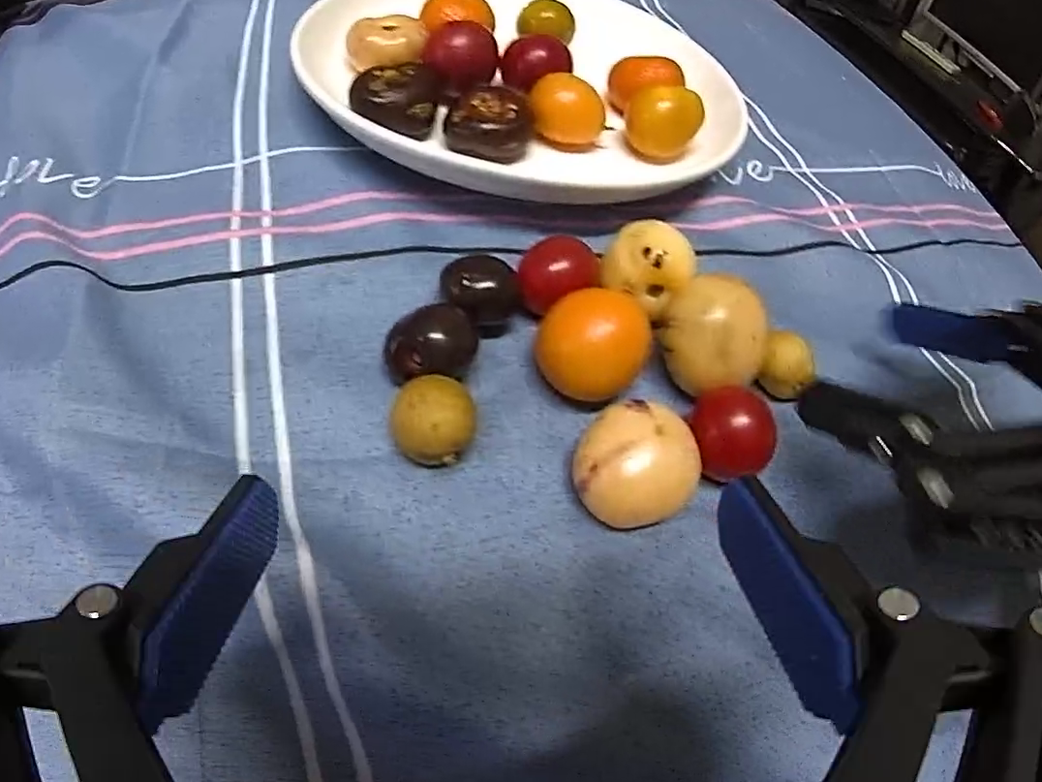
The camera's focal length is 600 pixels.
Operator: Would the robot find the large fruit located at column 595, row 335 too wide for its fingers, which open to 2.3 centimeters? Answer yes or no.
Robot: Yes
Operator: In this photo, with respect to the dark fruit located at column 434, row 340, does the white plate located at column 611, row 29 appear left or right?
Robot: Right
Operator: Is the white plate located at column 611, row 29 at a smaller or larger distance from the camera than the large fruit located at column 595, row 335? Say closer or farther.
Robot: Farther
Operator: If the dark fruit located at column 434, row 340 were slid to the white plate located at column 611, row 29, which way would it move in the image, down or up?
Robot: Up
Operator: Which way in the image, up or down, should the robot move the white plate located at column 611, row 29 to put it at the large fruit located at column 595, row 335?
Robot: Down
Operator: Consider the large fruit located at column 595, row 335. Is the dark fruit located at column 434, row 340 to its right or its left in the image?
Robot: Left
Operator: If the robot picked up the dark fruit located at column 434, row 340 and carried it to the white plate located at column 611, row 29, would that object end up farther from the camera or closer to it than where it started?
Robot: Farther
